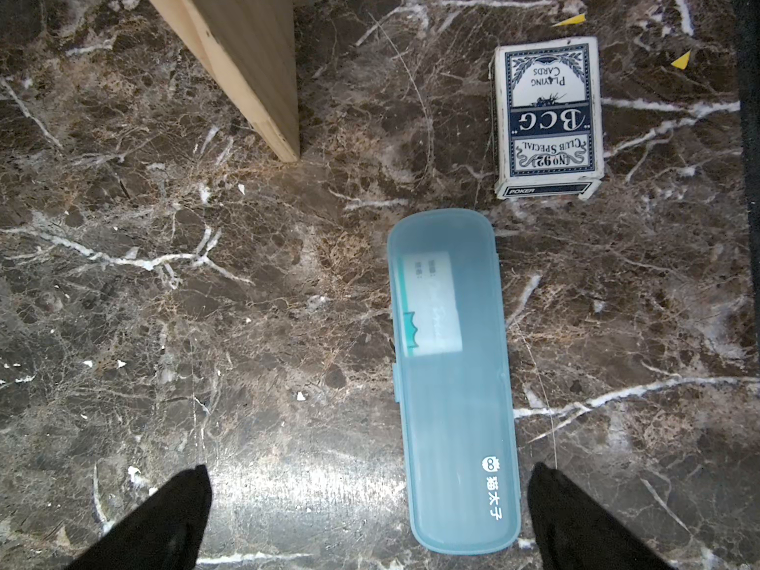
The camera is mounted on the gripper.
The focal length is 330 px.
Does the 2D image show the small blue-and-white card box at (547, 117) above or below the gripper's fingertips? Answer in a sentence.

In the 2D image, the small blue-and-white card box at (547, 117) is above the gripper's fingertips.

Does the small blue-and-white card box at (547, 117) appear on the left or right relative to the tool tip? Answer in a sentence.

The small blue-and-white card box at (547, 117) lies to the gripper's right.

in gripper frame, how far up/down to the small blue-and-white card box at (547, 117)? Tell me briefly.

Go 9 centimeters up.

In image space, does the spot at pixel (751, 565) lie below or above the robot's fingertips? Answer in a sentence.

In the photo, the spot at pixel (751, 565) is below the robot's fingertips.

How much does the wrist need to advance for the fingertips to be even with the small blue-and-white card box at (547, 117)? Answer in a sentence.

To be level with the small blue-and-white card box at (547, 117), the gripper must still advance 19 centimeters.

